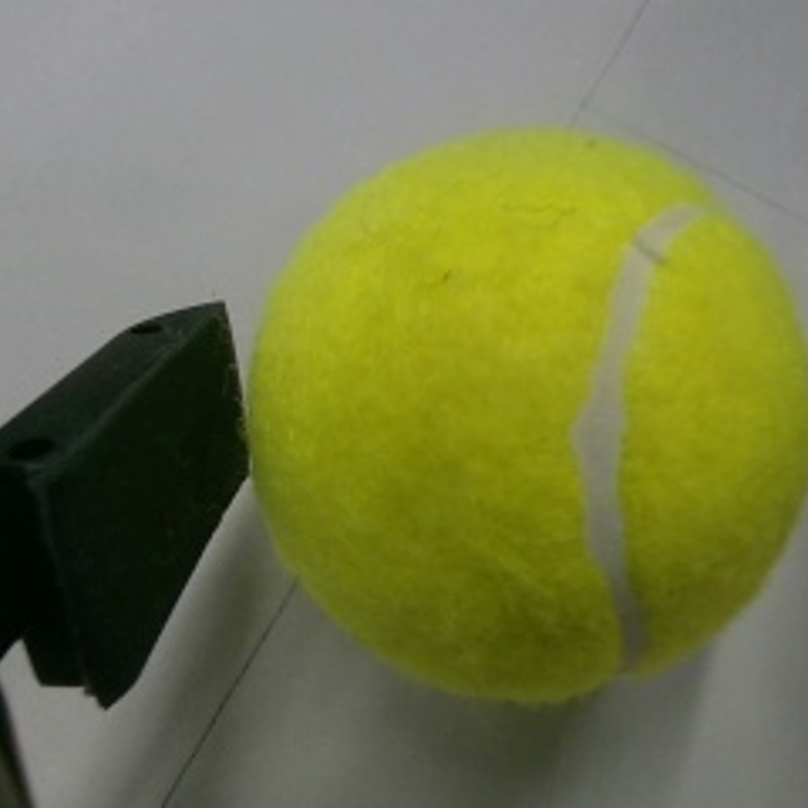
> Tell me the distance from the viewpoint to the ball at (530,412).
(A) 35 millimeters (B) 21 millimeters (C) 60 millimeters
(C) 60 millimeters
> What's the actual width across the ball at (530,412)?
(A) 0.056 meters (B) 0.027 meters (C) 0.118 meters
(A) 0.056 meters
